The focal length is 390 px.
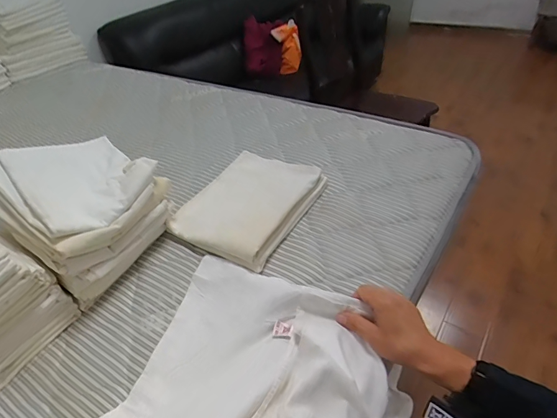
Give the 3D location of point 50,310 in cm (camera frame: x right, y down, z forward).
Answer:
(-35.1, 15.6, 57.8)

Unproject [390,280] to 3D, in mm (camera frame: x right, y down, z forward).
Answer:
(179, 114, 644)

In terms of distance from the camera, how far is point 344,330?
1.879 ft

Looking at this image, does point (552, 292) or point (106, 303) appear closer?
point (106, 303)

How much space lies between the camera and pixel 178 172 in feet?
2.889

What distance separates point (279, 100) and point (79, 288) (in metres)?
0.719

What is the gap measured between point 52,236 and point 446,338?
4.304 feet

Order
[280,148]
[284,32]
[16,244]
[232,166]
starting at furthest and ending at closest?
[284,32]
[280,148]
[232,166]
[16,244]

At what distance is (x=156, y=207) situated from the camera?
25.60 inches

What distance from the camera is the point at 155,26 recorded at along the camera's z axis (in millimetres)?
1701

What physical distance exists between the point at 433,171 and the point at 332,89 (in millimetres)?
777

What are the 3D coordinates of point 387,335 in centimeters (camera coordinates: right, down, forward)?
(14.2, 16.5, 52.5)

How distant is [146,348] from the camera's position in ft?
1.831

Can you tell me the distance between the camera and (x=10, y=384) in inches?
21.13

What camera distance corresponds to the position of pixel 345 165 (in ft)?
2.787

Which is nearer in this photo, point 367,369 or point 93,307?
point 367,369

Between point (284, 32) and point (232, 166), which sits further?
point (284, 32)

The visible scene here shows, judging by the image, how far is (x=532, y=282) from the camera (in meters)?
1.462

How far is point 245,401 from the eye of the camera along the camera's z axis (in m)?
0.463

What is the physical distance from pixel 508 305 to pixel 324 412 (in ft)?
4.075

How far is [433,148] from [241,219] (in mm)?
478

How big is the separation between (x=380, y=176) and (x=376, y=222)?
0.448 feet

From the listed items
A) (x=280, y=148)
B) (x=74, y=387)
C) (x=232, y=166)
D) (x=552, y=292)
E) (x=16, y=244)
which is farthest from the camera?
(x=552, y=292)
